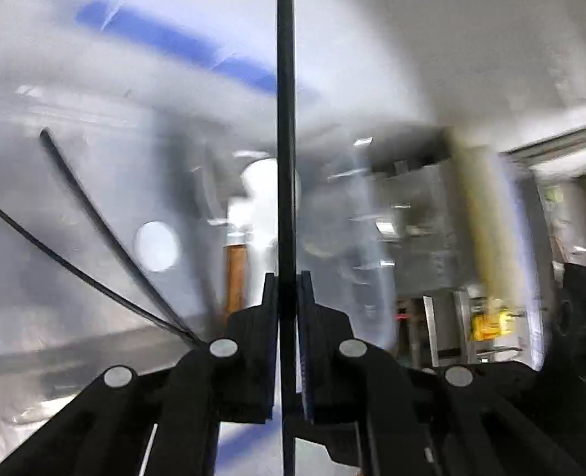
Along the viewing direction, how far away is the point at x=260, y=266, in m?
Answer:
0.34 m or so.
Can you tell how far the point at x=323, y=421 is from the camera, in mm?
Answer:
72 mm or so.
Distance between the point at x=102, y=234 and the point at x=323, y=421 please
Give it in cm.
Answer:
Best guess: 24 cm.
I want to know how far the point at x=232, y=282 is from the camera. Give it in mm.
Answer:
The point at x=232, y=282 sits about 333 mm away.
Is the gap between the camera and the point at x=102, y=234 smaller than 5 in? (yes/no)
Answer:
No.
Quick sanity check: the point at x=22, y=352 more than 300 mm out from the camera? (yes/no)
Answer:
No.
